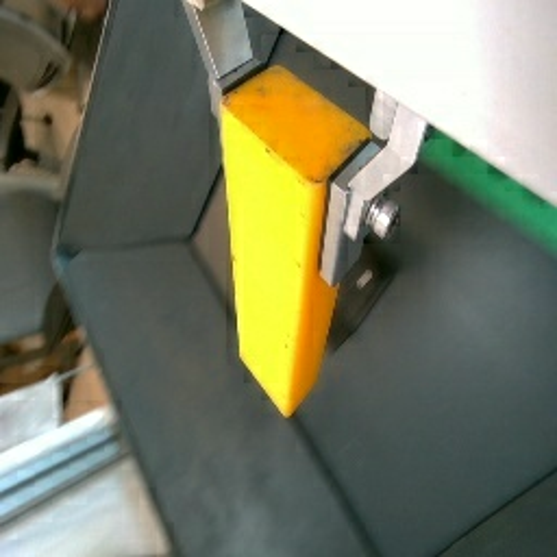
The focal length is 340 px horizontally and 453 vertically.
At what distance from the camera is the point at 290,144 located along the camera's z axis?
0.375 feet

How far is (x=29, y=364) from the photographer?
2272 millimetres

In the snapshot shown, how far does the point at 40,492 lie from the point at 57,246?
320 mm

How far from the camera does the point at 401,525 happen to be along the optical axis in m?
0.421

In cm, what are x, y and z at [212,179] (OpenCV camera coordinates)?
(-9.9, -12.3, 56.1)

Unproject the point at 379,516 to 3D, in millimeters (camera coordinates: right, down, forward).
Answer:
(140, 233, 438)

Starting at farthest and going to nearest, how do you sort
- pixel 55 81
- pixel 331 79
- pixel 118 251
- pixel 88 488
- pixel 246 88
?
1. pixel 55 81
2. pixel 118 251
3. pixel 88 488
4. pixel 331 79
5. pixel 246 88

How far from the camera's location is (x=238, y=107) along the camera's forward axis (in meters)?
0.124

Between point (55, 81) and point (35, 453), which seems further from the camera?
point (55, 81)

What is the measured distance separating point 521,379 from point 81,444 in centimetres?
58.2

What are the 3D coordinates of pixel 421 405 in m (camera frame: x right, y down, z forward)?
(0.176, 0.113, 0.398)

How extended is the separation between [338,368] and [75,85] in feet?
8.559

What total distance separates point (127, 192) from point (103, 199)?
0.045 meters

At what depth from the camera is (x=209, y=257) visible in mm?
589

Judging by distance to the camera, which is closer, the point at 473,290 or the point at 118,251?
the point at 473,290

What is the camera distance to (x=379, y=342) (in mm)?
423

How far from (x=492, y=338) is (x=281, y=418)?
0.283 m

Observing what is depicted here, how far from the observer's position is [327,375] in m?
0.470

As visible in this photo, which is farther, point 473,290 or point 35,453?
point 35,453

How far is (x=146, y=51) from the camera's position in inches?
18.98

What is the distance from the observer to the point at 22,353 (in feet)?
7.085

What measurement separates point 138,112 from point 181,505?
440 mm

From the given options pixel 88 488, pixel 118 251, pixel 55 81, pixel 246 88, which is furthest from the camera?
pixel 55 81
